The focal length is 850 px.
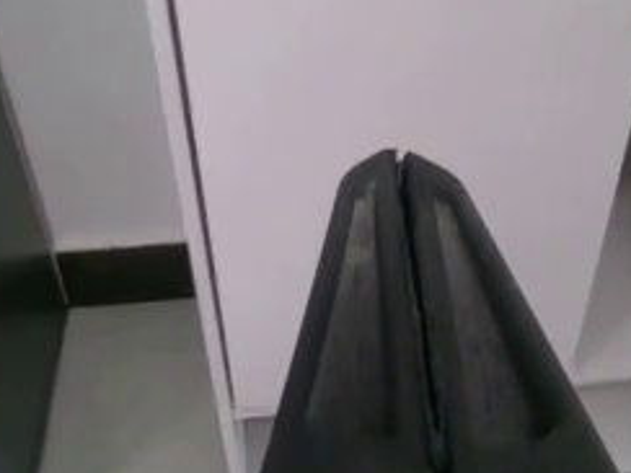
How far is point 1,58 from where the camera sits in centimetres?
69.5

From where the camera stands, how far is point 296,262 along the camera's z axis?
51.7 centimetres

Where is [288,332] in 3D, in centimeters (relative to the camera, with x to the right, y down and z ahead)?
(-1.8, 6.3, 55.6)

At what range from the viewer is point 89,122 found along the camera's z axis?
29.07 inches

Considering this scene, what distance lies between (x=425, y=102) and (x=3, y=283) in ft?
1.314

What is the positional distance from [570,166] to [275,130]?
6.96 inches

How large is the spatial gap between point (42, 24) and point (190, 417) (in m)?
0.360

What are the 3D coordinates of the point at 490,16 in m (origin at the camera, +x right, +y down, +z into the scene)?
(0.089, -0.111, 0.424)

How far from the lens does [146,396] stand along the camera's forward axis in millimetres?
782

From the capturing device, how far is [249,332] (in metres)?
0.553

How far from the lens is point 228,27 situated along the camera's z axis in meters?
0.414

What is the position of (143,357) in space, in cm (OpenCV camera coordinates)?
(-16.5, 11.7, 81.6)

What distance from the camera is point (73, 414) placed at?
769mm

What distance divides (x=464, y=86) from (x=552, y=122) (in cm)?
6.0

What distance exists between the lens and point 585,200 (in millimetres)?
512

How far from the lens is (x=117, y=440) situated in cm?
74.9

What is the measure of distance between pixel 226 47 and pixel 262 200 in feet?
0.323
